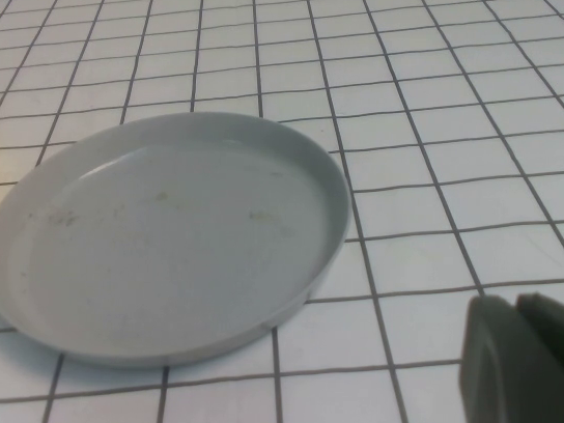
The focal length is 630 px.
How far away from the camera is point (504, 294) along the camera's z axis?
0.940 feet

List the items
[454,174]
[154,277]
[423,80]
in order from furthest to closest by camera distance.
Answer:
[423,80], [454,174], [154,277]

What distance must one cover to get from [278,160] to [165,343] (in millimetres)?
140

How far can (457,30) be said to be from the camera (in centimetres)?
49.3

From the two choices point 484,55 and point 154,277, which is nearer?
point 154,277

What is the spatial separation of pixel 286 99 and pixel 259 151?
2.82 inches

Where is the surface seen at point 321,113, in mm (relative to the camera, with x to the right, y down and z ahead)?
(26, -65, 420)

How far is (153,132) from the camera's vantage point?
1.298 ft

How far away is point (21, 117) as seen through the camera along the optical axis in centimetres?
45.1

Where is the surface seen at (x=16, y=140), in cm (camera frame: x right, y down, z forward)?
(-17.9, -4.8, 42.7)

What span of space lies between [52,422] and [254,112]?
0.243 m

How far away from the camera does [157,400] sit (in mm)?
260

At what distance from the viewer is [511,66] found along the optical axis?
44.2 centimetres

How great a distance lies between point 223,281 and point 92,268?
0.229 feet

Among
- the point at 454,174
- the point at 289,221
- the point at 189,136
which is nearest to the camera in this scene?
the point at 289,221

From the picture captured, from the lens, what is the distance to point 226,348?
267mm

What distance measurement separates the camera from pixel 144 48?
0.519 metres

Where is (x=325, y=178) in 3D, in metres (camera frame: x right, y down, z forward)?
(0.024, -0.018, 0.349)

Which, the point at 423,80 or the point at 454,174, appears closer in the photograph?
the point at 454,174

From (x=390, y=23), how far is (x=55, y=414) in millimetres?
390

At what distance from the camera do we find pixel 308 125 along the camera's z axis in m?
0.409

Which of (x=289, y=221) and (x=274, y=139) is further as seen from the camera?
(x=274, y=139)

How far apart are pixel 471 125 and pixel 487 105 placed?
27 mm
